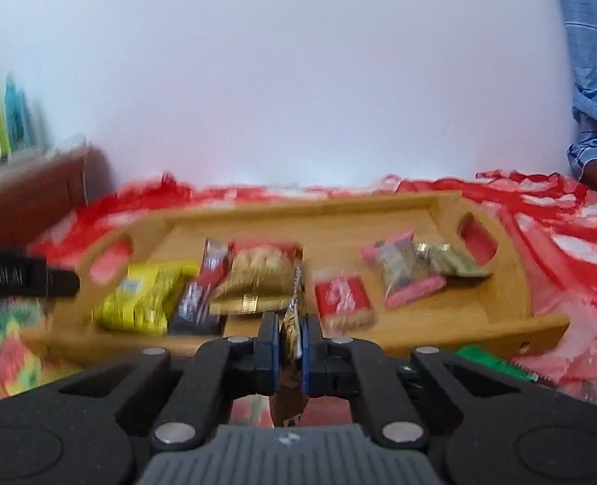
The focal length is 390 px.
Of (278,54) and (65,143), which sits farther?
(65,143)

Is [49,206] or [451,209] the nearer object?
[451,209]

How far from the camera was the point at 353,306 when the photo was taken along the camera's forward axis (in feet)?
0.851

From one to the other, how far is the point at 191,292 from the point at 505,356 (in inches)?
8.61

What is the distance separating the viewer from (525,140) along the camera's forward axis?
1.986 feet

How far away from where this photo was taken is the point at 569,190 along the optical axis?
50.6 cm

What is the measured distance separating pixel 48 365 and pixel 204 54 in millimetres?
589

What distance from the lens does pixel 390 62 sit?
1.962 ft

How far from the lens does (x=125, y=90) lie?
0.685 m

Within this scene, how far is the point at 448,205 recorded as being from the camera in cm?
38.5

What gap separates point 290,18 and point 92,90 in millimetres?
436

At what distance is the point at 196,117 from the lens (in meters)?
0.690

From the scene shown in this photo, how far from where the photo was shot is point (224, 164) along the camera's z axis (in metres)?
0.719

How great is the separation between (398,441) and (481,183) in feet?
2.005

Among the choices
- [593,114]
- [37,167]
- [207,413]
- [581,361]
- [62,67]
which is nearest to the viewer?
[207,413]

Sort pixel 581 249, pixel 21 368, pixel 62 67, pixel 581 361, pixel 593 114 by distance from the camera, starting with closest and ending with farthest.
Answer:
pixel 581 361 → pixel 21 368 → pixel 581 249 → pixel 593 114 → pixel 62 67

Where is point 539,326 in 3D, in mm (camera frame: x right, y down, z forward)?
(141, 51, 195)

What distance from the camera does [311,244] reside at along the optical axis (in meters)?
0.378

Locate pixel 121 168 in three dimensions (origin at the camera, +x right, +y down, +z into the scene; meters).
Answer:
(-0.374, -0.153, 0.756)

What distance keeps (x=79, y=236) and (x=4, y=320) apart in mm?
262

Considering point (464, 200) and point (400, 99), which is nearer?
point (464, 200)

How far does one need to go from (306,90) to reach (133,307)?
50.3cm

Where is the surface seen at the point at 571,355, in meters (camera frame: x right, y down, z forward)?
(0.173, 0.073, 0.197)
